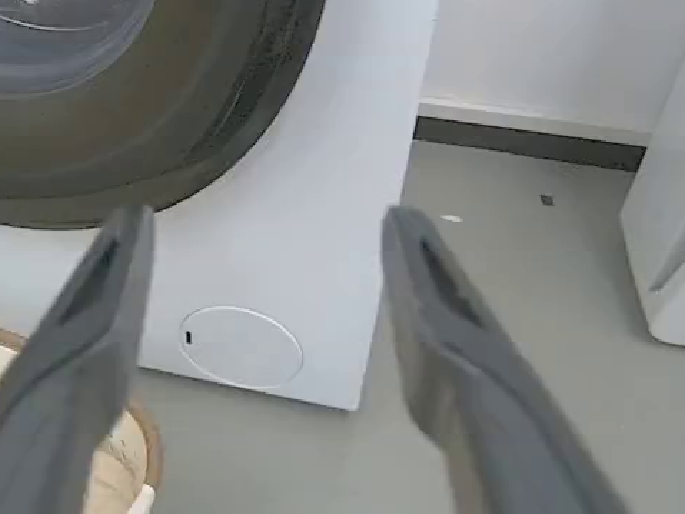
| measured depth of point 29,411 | 0.076 m |
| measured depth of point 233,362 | 0.650 m |
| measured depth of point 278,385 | 0.665 m |
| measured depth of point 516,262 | 0.891 m |
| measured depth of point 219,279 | 0.580 m |
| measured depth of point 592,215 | 0.972 m |
